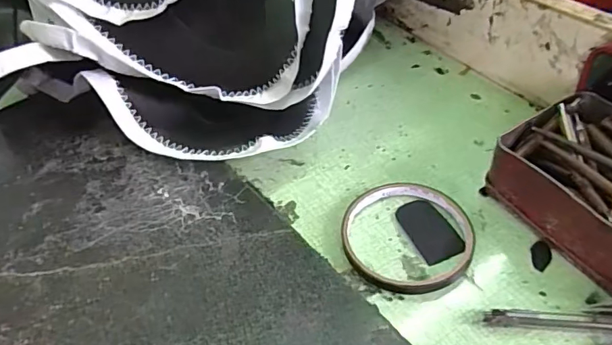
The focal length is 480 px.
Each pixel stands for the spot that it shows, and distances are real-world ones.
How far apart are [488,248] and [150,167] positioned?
24.2 cm

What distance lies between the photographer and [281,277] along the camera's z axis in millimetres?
278

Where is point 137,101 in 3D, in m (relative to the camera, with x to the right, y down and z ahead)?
(-0.130, -0.054, 0.372)

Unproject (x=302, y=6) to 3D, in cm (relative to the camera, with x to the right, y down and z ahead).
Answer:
(-0.3, -11.7, 33.9)

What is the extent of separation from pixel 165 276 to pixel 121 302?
1.11 inches

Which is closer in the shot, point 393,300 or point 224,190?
point 393,300

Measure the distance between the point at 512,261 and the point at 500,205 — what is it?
43 millimetres

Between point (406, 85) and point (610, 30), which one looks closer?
point (610, 30)

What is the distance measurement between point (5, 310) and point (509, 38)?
15.93 inches

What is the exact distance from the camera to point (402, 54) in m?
0.468

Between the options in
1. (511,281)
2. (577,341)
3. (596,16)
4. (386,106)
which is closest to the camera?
(577,341)

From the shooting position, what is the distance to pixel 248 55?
36.9 centimetres

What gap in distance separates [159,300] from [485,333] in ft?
0.608

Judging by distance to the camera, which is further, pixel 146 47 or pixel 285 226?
pixel 146 47

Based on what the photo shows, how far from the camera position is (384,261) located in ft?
1.009

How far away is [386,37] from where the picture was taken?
494 millimetres

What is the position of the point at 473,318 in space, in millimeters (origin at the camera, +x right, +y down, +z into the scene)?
(96, 83, 275)

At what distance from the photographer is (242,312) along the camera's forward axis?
265 mm

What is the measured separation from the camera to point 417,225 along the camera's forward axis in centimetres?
32.5

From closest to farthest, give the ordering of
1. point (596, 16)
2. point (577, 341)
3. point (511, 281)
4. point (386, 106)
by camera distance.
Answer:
point (577, 341) → point (511, 281) → point (596, 16) → point (386, 106)

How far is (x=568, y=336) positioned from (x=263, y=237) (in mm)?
180

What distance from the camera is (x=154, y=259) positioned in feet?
0.978

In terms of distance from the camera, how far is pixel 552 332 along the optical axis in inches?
10.41
